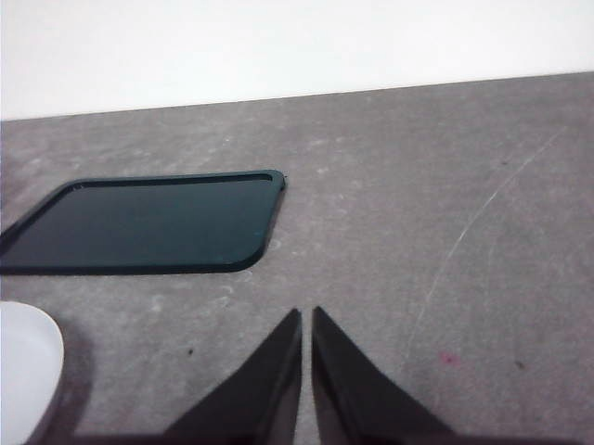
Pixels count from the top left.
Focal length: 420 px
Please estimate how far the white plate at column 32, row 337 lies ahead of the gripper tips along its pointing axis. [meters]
~0.136 m.
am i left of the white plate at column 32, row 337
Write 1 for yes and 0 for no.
0
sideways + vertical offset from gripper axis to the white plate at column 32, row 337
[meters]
Left: 0.188 m, down: 0.107 m.
